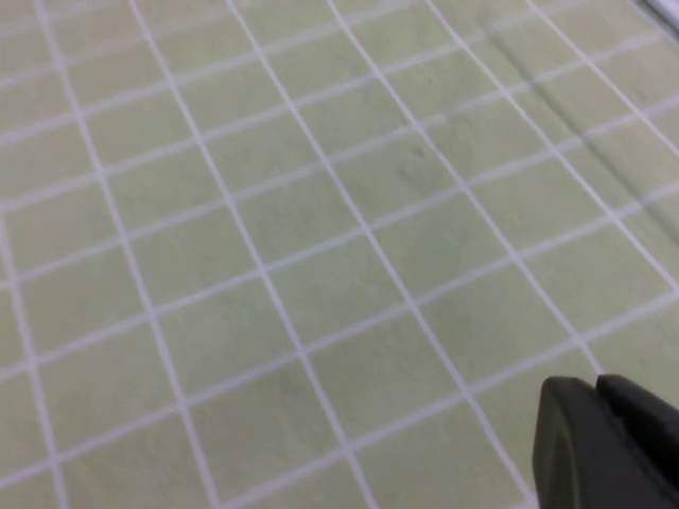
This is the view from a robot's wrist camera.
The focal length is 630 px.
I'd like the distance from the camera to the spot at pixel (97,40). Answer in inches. About 13.2 inches from the camera.
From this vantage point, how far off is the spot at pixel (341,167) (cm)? Close to 28.7 centimetres.
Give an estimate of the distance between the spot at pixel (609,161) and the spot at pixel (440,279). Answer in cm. I'd say 9.7 centimetres.
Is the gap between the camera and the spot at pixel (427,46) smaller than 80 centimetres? yes
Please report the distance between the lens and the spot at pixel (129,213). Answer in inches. 11.0 inches or so.
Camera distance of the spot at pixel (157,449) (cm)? Roughly 22.4 centimetres from the viewpoint.
